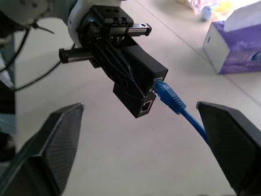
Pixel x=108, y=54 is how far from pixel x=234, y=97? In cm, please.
The distance separating pixel x=234, y=97 and pixel x=108, y=54 is roughly 27.0 centimeters.

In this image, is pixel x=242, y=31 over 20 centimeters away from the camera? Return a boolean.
True

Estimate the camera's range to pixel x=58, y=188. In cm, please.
From the lens, pixel x=58, y=188 is about 6.5 centimeters away.

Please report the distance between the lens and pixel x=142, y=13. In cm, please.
Pixel x=142, y=13 is at a depth of 51.0 centimeters.

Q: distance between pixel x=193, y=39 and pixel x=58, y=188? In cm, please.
The direct distance between pixel x=193, y=39 and pixel x=58, y=188 works out to 45.3 centimeters.

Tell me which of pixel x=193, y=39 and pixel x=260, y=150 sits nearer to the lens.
Comparing pixel x=193, y=39 and pixel x=260, y=150, the smaller distance from the camera belongs to pixel x=260, y=150.

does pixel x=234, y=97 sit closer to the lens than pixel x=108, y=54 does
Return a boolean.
False

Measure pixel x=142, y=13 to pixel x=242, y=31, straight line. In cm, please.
The actual distance between pixel x=142, y=13 and pixel x=242, y=31 is close to 29.9 centimeters.

